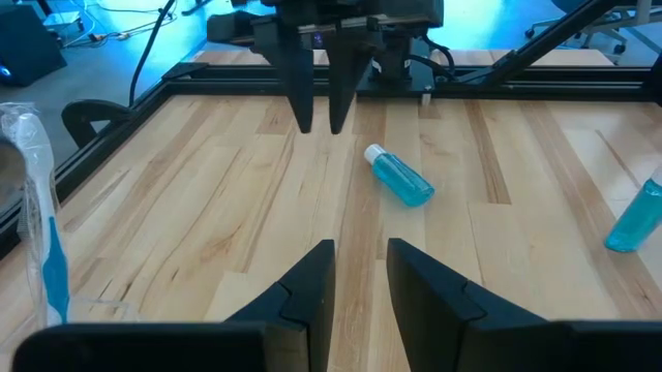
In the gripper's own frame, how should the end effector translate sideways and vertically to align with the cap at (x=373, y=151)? Right: 3.5 centimetres, down: 3.4 centimetres
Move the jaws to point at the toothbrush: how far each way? Left: 15.2 centimetres, up: 2.2 centimetres
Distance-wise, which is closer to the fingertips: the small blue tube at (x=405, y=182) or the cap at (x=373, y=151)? The small blue tube
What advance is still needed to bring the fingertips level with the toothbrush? Roughly 5.8 centimetres
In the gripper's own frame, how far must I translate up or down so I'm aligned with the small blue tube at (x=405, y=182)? Down: 5.4 centimetres
